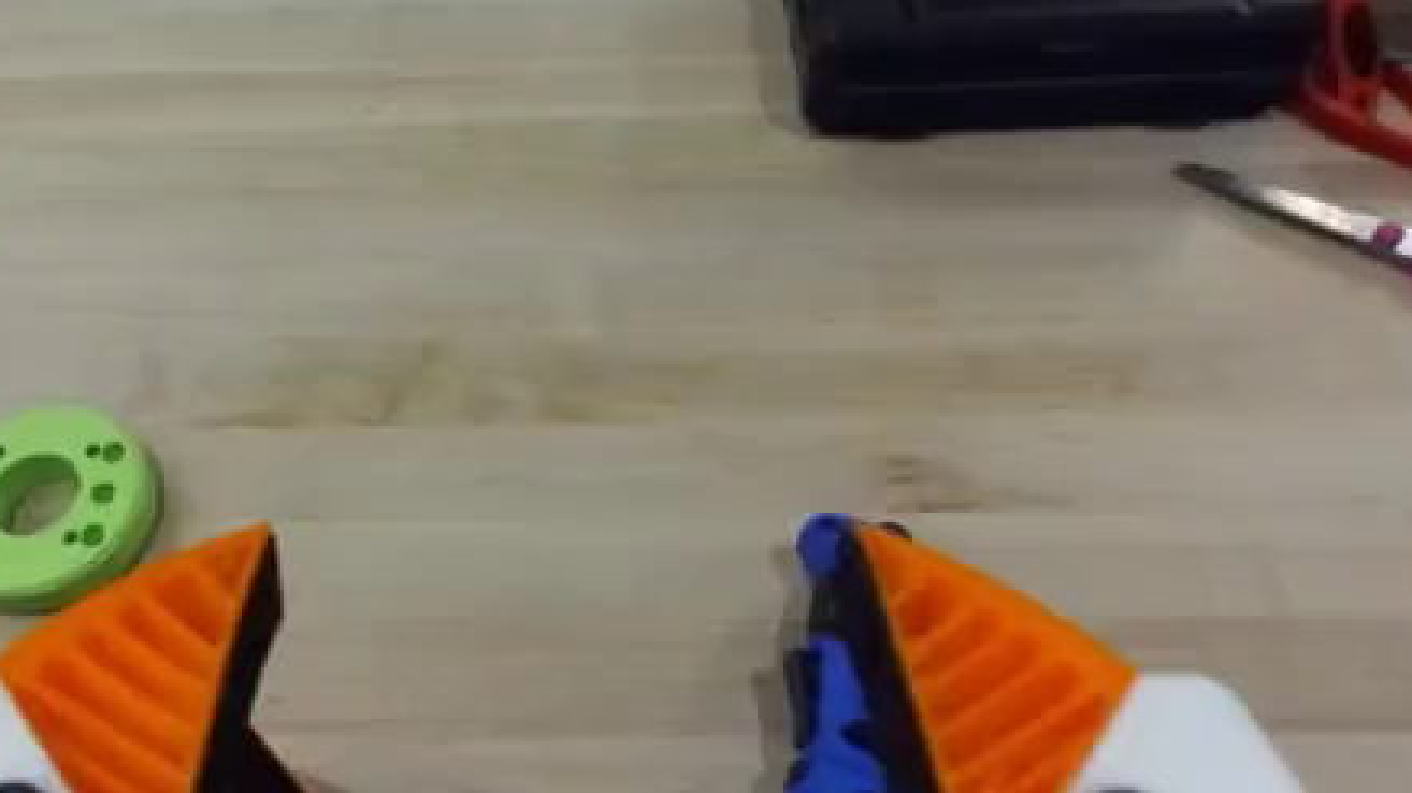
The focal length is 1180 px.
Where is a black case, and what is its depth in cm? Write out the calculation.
Location: (971, 20)
Edges: (794, 27), (1316, 27)
Apparent size = 1316 − 794 = 522 px
Actual size ≈ 23.0 cm
Distance from the camera = focal length × actual size ÷ apparent size = 1180 × 23.0 ÷ 522 = 52.0 cm
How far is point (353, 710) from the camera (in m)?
0.444
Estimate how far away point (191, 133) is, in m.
0.606
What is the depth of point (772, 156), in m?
0.575
